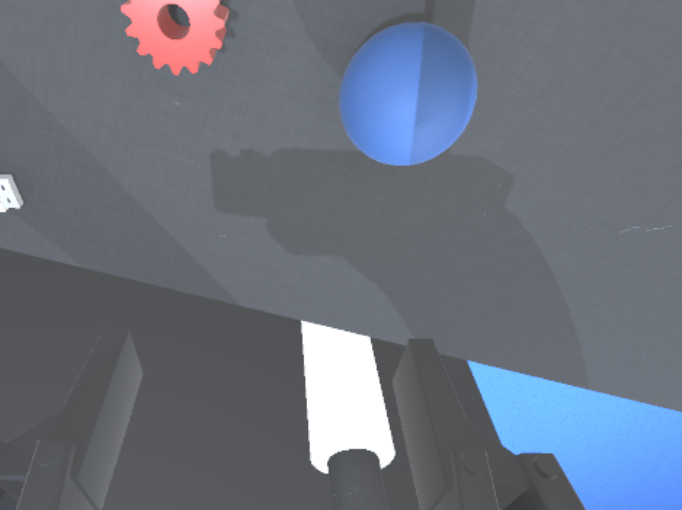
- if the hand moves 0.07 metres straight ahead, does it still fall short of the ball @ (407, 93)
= yes
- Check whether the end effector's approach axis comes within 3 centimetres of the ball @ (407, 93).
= no
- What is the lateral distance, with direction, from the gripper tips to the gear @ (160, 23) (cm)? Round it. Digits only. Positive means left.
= 5
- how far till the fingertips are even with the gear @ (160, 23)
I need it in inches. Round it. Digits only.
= 5
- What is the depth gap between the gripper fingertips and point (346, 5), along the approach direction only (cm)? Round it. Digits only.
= 14
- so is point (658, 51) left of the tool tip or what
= no
